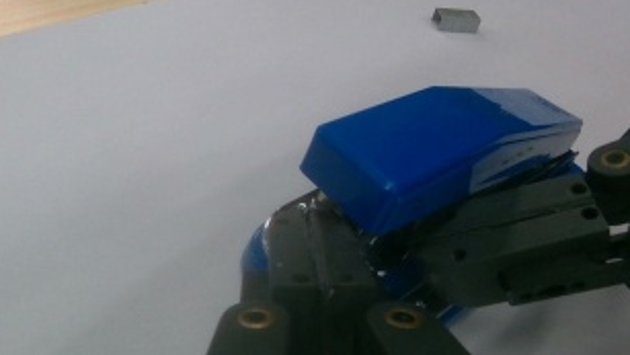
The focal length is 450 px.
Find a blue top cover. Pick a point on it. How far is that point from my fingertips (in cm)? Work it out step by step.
Where the fingertips would meet: at (299, 249), depth ≈ 11.4 cm
Blue top cover: at (401, 159), depth ≈ 8.3 cm
Forward = object depth − fingertip depth = 8.3 − 11.4 = -3.1 cm
Right of the fingertips ≈ 1.6 cm
Down from the fingertips ≈ -1.9 cm
Distance = √(forward² + right² + down²) = √((-3.1)² + 1.6² + (-1.9)²) = 4.0 cm
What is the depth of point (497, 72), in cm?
23.1
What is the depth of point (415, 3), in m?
0.275
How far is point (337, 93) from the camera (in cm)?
20.6
